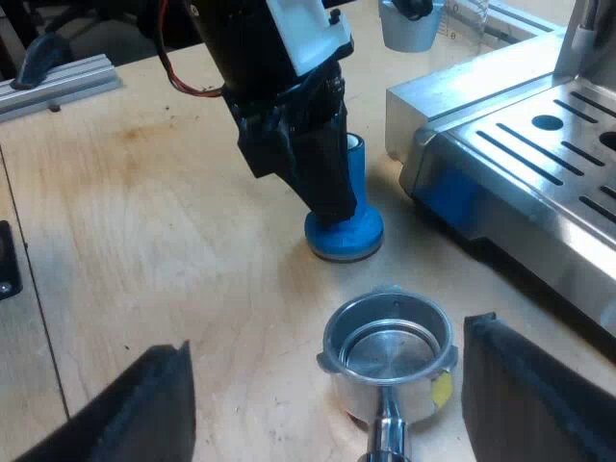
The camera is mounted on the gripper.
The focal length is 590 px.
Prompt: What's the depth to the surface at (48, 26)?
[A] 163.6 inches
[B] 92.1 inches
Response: [B]

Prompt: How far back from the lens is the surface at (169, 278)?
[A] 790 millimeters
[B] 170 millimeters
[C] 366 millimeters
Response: [C]

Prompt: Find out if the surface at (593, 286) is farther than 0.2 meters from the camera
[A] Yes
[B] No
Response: [A]

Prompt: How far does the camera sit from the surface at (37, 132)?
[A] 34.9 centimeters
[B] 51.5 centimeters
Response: [B]

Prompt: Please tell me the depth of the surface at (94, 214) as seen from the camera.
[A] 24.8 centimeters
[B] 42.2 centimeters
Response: [B]

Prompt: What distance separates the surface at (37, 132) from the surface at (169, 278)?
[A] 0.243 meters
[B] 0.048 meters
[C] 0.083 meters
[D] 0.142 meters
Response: [A]

